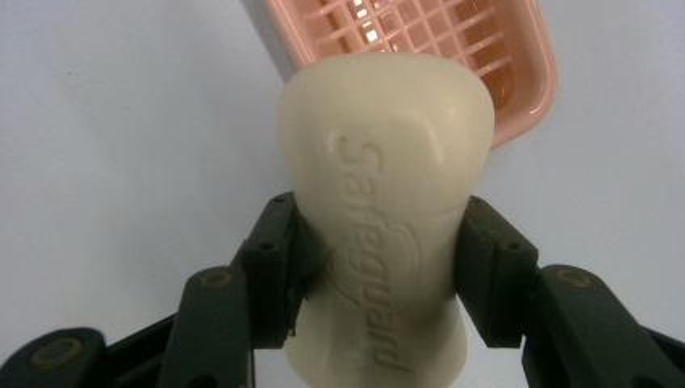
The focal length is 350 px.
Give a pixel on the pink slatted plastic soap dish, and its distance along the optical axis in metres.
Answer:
[451, 49], 0.151 metres

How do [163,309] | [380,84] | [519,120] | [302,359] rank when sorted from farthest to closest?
[163,309]
[519,120]
[302,359]
[380,84]

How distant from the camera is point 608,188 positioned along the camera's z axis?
0.182m

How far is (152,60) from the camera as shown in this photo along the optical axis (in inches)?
5.73

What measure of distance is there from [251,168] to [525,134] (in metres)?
0.132

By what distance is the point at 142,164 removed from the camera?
0.510ft

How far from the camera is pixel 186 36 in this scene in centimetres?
14.4

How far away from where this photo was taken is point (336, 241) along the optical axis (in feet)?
0.268

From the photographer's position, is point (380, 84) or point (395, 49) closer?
point (380, 84)

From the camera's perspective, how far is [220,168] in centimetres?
16.0

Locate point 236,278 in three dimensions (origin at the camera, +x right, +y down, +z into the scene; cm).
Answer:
(-2.0, 1.6, 6.8)

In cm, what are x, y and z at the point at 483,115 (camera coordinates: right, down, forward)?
(3.2, -1.7, 7.8)

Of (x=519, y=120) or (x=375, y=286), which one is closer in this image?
(x=375, y=286)

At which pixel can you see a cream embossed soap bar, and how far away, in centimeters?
[388, 186], 7.5 centimeters

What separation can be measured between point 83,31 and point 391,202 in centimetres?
14.8

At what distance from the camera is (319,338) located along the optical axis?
0.295ft

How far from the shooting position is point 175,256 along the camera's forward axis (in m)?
0.168

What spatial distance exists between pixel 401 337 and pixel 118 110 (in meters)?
0.145

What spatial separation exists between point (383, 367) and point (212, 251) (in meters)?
0.112
